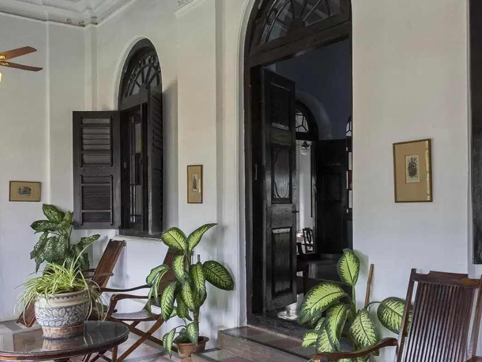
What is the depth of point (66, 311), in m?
3.31
